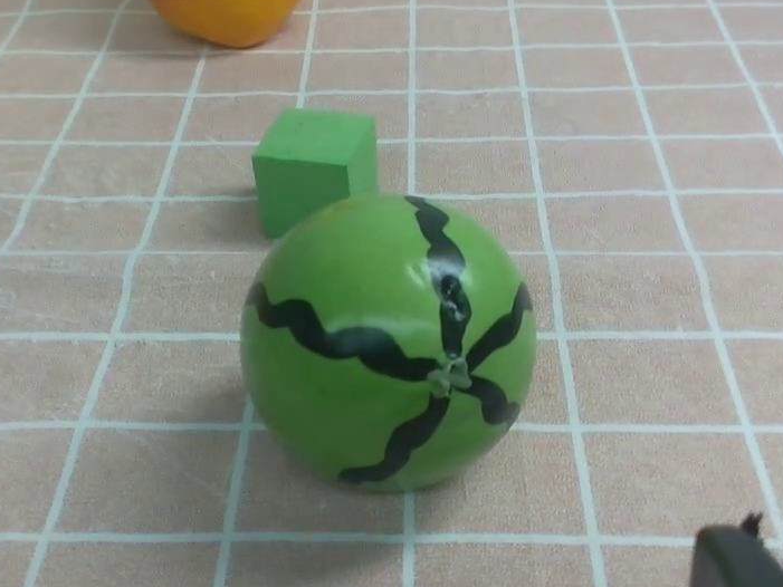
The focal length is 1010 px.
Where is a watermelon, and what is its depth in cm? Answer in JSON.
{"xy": [385, 324], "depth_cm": 22.7}
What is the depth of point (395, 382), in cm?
22.6
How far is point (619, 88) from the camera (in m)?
0.431
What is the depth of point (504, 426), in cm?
25.1
